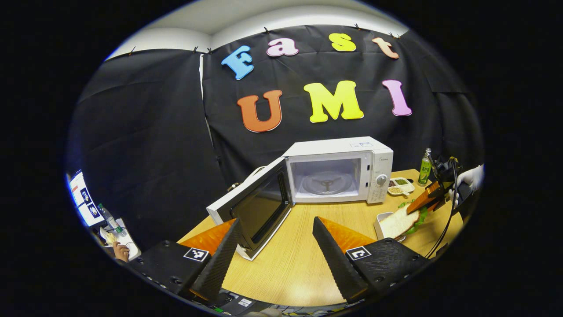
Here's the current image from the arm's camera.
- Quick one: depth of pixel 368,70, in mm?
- Depth: 595 millimetres.
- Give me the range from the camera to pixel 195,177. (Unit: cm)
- Estimated at 81 centimetres.
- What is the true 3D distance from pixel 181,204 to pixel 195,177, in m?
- About 0.23 metres, straight-line.
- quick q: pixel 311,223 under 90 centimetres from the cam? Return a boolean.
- True
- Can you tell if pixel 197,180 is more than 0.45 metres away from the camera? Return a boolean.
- True
